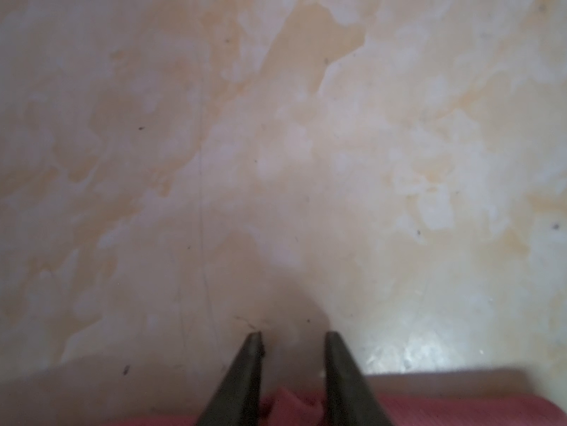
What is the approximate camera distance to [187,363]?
0.332 feet

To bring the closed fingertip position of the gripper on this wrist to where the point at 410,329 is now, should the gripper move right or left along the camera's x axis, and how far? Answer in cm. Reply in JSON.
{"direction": "right", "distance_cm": 4.8}

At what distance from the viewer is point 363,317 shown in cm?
9.6

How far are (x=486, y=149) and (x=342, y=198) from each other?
0.196 ft

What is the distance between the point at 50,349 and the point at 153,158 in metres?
0.09

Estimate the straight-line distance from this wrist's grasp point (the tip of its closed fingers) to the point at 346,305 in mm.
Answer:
27

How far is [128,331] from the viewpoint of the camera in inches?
4.03

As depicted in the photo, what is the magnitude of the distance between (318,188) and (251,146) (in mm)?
31

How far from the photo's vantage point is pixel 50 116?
102 millimetres

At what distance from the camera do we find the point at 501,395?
9.4 cm

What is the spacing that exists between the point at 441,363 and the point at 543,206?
0.234ft

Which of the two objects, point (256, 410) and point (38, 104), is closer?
point (256, 410)

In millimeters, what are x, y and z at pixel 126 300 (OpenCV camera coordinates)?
(-65, 34, 102)

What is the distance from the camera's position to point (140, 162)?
0.328ft

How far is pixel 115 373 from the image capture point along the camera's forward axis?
103mm

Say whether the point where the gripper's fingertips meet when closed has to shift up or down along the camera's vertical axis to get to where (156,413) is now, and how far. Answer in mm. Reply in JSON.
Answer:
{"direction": "down", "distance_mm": 28}

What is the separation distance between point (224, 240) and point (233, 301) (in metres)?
0.02

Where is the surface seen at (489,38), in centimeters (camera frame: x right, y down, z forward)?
(8.2, -6.4, 9.0)

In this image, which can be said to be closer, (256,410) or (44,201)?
(256,410)

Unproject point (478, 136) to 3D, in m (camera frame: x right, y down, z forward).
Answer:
(0.078, -0.028, 0.091)

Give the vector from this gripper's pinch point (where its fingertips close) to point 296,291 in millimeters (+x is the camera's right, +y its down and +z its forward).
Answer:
(2, -20, 3)

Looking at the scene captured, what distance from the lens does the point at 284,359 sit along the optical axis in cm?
9.9

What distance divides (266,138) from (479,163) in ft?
0.28

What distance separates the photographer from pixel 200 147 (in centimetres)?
9.8
